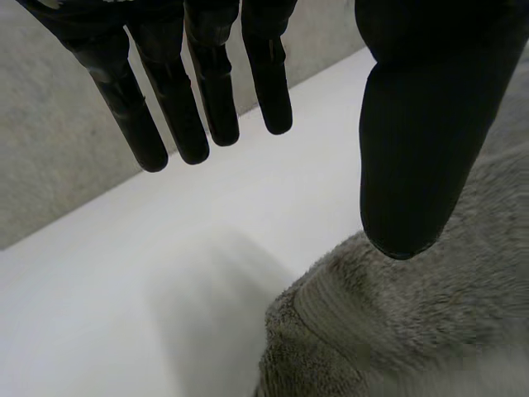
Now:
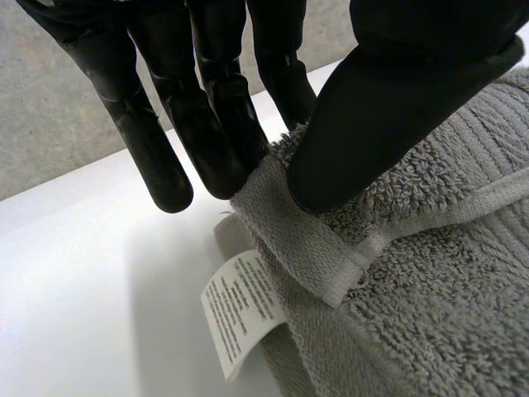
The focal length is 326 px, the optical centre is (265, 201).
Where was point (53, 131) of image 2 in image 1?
[33, 192]
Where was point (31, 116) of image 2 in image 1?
[13, 182]
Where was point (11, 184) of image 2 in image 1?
[1, 241]
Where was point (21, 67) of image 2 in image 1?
[1, 145]
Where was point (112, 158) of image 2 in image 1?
[86, 208]
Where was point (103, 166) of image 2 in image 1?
[80, 217]
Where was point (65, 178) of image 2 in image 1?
[48, 230]
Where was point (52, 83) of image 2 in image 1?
[28, 154]
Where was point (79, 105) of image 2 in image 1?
[53, 168]
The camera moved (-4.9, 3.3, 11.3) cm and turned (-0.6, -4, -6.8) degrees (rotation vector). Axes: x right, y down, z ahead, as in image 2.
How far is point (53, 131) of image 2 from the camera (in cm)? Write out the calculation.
Match in image 1: (33, 192)
Lens distortion: small
With the camera's turn undone = (33, 192) rotated by (0.6, 4, 6.8) degrees = (68, 164)
Shift in y = 164 - 131 = 33 px
Pixels from centre = 164 - 201 = -37 px
Depth = (focal length · move down - pixels from centre · move ahead) / shift = (326 · 3.3 - (-37) · 11.3) / 33 = (1075.8 - (-418.1)) / 33 = 1493.9 / 33 = 45.3 cm
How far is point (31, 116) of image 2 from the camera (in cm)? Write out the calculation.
Match in image 1: (13, 182)
Lens distortion: small
With the camera's turn undone = (13, 182) rotated by (0.6, 4, 6.8) degrees = (51, 153)
Shift in y = 153 - 116 = 37 px
Pixels from centre = 153 - 201 = -48 px
Depth = (focal length · move down - pixels from centre · move ahead) / shift = (326 · 3.3 - (-48) · 11.3) / 37 = (1075.8 - (-542.4)) / 37 = 1618.2 / 37 = 43.7 cm
